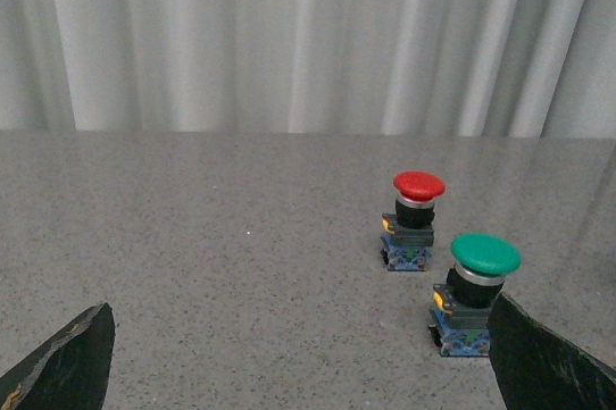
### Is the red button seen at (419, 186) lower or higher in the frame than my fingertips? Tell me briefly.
The red button seen at (419, 186) is higher in the frame.

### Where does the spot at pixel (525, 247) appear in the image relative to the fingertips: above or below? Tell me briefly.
The spot at pixel (525, 247) appears above the fingertips in the image.

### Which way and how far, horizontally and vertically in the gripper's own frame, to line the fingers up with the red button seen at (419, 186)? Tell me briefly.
You'd move 119 millimeters to the right and 81 millimeters down.

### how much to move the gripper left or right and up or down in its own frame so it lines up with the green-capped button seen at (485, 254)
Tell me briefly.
You'd move 129 millimeters to the right and 81 millimeters down.

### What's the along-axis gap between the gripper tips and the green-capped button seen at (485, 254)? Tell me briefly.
The green-capped button seen at (485, 254): 141 millimeters.

